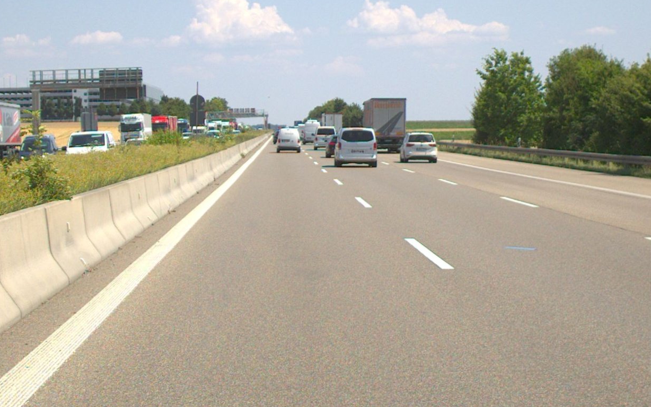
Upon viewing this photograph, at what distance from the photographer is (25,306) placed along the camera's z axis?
1472 cm

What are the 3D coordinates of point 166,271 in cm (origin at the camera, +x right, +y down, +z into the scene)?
(-177, 74, 2014)

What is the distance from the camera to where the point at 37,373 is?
11.6 m

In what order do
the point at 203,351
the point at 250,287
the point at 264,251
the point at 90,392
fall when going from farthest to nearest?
the point at 264,251, the point at 250,287, the point at 203,351, the point at 90,392

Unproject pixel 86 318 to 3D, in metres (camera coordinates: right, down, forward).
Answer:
(-2.00, 0.95, 15.18)

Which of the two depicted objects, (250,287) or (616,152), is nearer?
(250,287)

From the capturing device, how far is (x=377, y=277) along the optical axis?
64.2 feet

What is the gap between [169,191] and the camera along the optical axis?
34101mm

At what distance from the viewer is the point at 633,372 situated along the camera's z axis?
11929 mm

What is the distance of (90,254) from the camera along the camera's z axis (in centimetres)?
1994

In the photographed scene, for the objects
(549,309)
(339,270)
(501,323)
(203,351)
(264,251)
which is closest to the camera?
(203,351)

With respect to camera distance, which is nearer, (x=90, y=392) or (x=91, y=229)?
(x=90, y=392)

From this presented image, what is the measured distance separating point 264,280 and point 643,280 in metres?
4.06

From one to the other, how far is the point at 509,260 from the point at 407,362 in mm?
10147

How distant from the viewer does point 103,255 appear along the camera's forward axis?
68.4 ft

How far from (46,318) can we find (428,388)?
4864mm

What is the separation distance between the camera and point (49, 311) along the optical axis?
51.5 ft

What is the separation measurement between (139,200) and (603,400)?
17.4m

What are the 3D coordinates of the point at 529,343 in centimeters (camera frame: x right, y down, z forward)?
(153, 104, 1368)

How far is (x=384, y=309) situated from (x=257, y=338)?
2.59m

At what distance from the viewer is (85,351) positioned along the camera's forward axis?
1289 centimetres

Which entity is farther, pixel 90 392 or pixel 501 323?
pixel 501 323

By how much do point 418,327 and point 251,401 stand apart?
14.3ft
